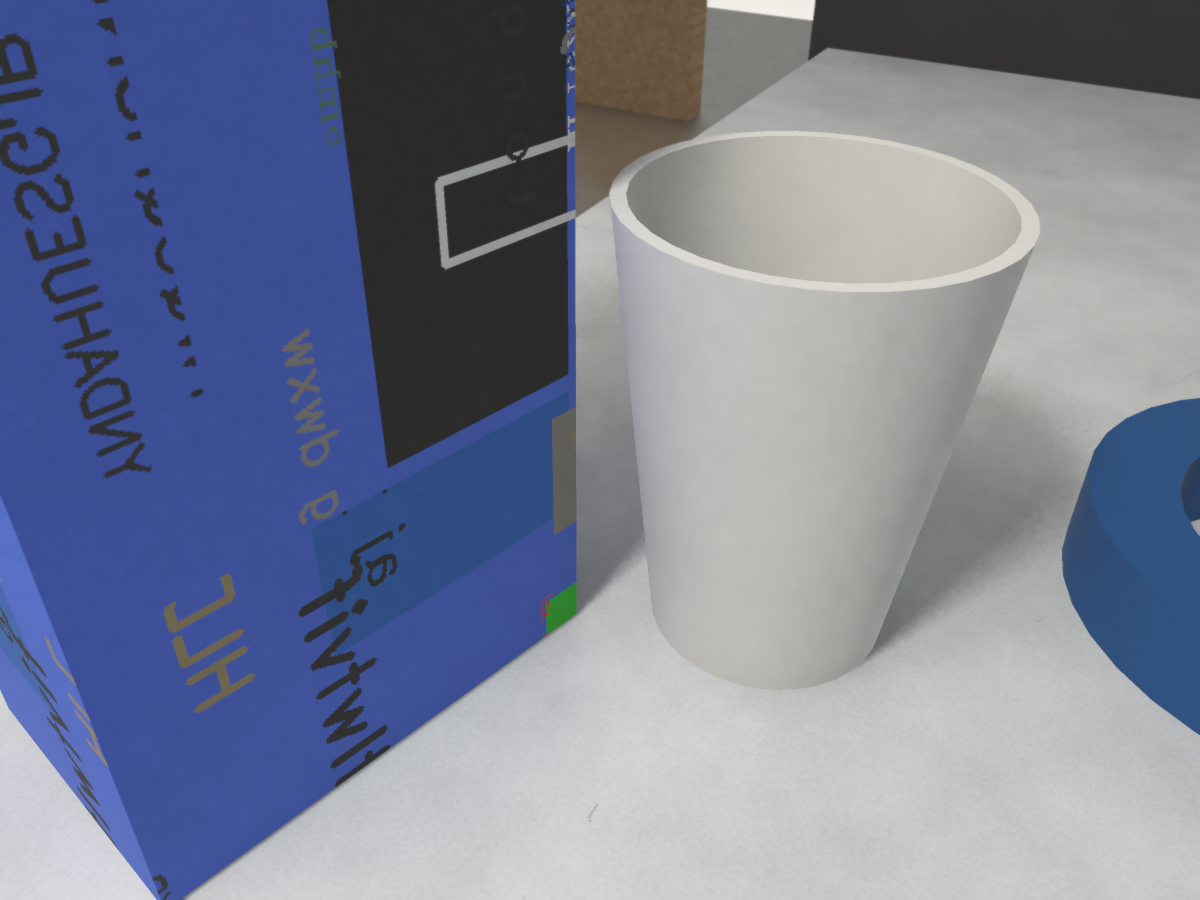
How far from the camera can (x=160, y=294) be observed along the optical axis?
133mm

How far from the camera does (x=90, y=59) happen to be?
0.116m

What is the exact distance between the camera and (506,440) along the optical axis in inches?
7.73

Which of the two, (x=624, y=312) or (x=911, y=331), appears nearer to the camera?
(x=911, y=331)

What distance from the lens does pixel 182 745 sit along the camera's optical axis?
0.167 meters

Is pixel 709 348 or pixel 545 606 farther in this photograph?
pixel 545 606

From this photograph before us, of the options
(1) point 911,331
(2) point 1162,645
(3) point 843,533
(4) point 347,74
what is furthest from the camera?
(2) point 1162,645

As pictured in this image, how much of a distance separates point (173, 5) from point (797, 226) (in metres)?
0.139

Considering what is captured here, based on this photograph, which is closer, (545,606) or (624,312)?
(624,312)

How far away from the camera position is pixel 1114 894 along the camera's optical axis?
7.27 inches

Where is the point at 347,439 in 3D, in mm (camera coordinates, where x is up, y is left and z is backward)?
(2, 40, -167)

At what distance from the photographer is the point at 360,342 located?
16.1 centimetres

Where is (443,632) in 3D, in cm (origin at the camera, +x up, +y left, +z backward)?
(-3.6, 3.1, -20.6)

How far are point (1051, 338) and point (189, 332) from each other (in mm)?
297

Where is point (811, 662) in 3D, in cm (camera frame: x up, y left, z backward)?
(-4.4, -4.4, -21.8)

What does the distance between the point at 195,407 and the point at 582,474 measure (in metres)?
0.151

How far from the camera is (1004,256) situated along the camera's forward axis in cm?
16.8

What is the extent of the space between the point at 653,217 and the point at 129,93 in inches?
4.29

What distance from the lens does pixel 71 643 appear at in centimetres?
14.5

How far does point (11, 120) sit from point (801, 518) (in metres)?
0.134

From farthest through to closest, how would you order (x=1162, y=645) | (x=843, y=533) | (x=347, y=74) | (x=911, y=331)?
(x=1162, y=645) > (x=843, y=533) > (x=911, y=331) > (x=347, y=74)

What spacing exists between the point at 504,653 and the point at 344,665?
4.5cm

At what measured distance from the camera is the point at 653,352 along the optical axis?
18.5 centimetres
